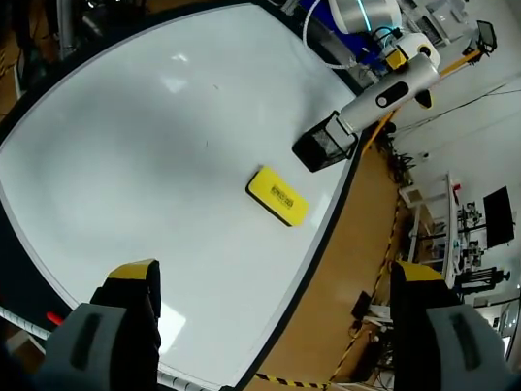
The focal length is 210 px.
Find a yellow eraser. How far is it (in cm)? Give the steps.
Pixel: (267, 188)
Opposite edges: (254, 176), (304, 219)
Span in pixels = √((304 - 254)² + (219 - 176)²) = 66 px
Actual span ≈ 11.1 cm
Depth = focal length · actual span / span in pixels = 210 · 11.1 / 66 = 35.3 cm
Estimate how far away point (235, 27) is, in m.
0.444
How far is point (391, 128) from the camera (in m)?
1.887
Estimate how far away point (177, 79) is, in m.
0.318
